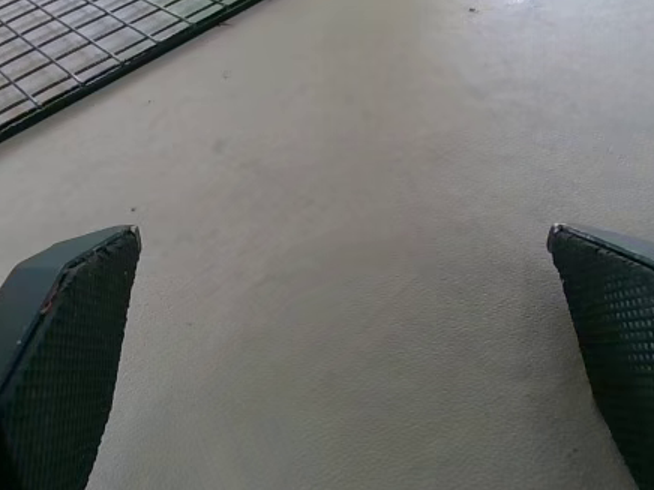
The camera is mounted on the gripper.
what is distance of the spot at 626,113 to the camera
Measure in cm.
14.4cm
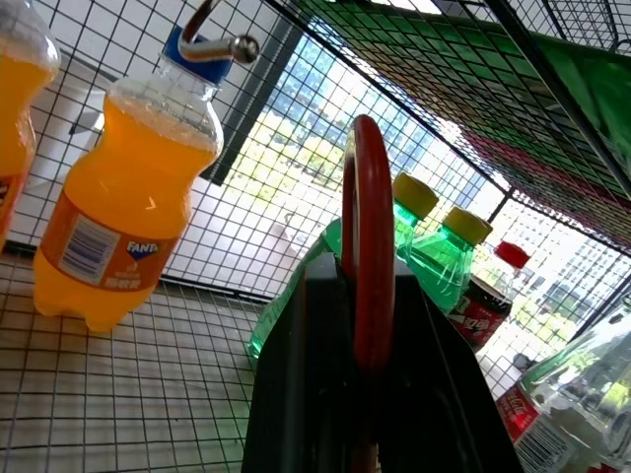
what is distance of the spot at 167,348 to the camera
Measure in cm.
23.9cm
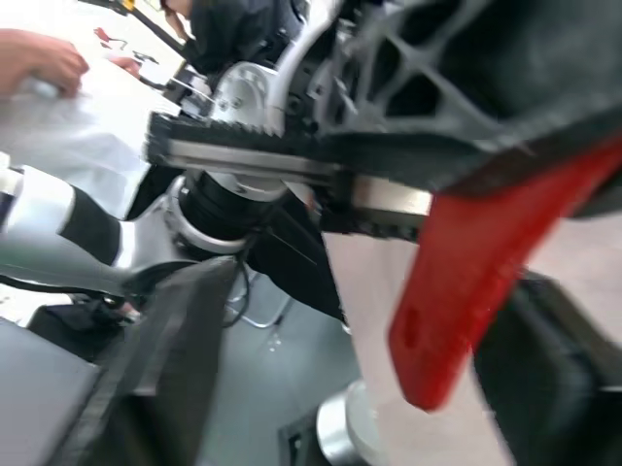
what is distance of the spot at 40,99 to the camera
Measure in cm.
61.7cm
